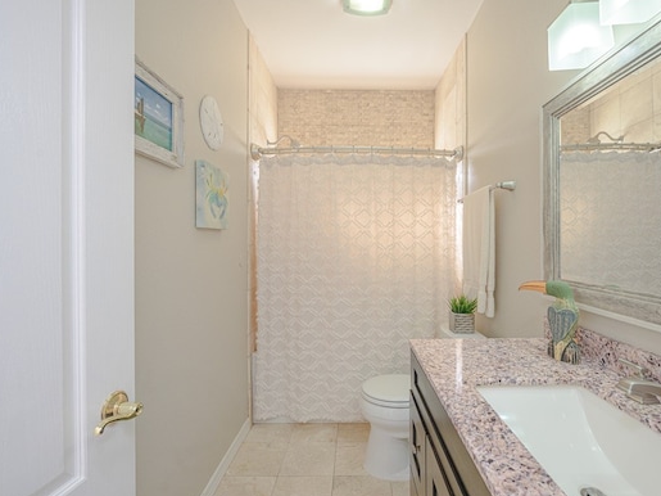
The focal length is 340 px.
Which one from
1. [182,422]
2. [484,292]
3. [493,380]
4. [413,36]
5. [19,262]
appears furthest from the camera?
[413,36]

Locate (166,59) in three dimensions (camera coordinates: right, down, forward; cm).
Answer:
(-60, -70, 128)

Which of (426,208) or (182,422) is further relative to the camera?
(426,208)

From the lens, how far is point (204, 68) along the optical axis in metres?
1.60

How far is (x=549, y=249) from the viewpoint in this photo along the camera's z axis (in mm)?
1172

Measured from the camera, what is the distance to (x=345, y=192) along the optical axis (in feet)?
7.46

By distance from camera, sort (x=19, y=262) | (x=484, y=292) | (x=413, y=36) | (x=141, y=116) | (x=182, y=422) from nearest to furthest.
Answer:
1. (x=19, y=262)
2. (x=141, y=116)
3. (x=182, y=422)
4. (x=484, y=292)
5. (x=413, y=36)

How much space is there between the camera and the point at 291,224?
7.54 ft

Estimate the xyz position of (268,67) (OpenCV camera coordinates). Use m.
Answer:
(-0.47, -1.42, 2.65)

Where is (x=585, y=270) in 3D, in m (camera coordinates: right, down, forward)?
(0.81, 0.07, 1.01)

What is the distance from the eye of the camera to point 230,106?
1919 mm

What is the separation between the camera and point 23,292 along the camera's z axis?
1.64 feet

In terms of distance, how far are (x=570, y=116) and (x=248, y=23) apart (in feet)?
6.40

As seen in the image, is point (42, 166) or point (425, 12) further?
point (425, 12)

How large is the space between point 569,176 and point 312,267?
5.12 ft

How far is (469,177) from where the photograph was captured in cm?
206

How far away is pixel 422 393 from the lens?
107 cm

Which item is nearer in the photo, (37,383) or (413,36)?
(37,383)

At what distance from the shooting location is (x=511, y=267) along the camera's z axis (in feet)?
5.01

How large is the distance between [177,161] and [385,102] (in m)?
2.17

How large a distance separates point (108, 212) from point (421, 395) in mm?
998

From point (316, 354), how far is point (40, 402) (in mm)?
1872

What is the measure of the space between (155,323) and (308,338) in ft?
4.00
